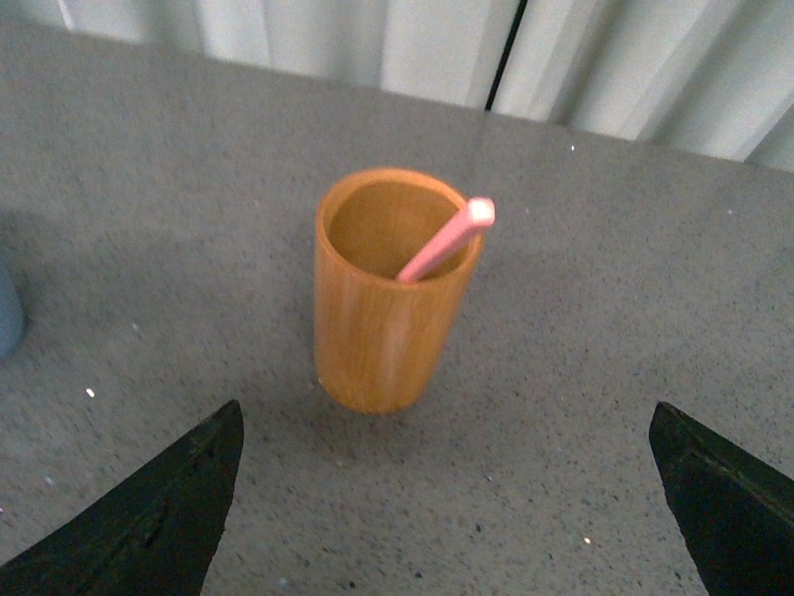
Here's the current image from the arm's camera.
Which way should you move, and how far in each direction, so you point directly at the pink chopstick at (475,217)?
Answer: You'd go 1 centimetre right and 2 centimetres up.
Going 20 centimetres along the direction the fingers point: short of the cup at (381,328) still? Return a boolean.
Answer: False
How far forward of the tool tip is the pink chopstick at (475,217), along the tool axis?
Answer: 5 centimetres or so.
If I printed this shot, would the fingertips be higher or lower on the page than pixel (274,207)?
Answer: The fingertips are lower in the shot.
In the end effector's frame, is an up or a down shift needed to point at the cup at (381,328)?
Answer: The gripper should go down.
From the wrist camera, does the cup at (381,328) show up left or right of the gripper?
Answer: Easy: left.
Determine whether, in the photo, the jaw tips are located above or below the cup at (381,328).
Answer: In the photo, the jaw tips are below the cup at (381,328).
